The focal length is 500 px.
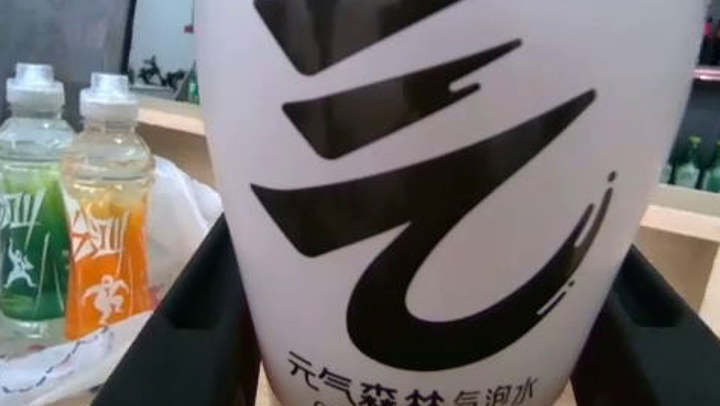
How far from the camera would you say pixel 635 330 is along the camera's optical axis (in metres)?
0.08

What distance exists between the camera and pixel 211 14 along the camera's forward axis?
0.06m

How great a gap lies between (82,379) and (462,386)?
1.221 feet

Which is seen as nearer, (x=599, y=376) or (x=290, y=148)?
(x=290, y=148)

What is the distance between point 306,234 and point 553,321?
0.123 feet

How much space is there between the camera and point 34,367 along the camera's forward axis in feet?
1.19

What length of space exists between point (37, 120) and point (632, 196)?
48.0 cm

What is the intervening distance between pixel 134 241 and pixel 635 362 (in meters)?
0.40

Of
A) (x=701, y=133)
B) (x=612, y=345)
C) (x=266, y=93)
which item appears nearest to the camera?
(x=266, y=93)

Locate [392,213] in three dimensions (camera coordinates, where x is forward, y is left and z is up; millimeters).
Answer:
(60, -4, -1)

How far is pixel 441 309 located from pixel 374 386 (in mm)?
18

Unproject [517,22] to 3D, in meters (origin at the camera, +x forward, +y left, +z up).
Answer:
(0.049, -0.016, 0.018)

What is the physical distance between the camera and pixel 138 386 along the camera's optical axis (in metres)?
0.07

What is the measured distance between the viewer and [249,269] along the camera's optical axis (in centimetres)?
7.7

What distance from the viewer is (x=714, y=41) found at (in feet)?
5.21

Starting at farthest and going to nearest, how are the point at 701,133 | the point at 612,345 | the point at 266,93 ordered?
the point at 701,133
the point at 612,345
the point at 266,93

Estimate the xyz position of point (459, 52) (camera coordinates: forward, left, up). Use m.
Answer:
(0.051, -0.010, 0.015)

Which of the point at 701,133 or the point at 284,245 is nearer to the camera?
the point at 284,245

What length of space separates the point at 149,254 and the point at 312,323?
43.7 centimetres

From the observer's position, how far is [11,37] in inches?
28.39

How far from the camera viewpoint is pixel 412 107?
5.4cm

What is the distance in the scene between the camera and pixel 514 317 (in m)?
0.07
